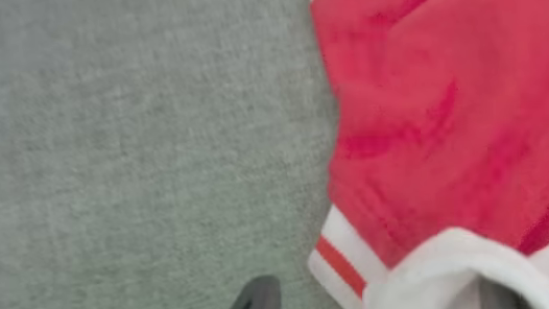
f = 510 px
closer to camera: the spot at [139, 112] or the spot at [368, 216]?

The spot at [368, 216].

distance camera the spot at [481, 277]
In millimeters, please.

87 millimetres.

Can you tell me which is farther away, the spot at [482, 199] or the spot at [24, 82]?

The spot at [24, 82].

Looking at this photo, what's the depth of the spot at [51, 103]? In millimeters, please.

151 millimetres.

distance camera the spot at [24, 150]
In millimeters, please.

148 millimetres.

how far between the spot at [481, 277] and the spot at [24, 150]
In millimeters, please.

120 millimetres.

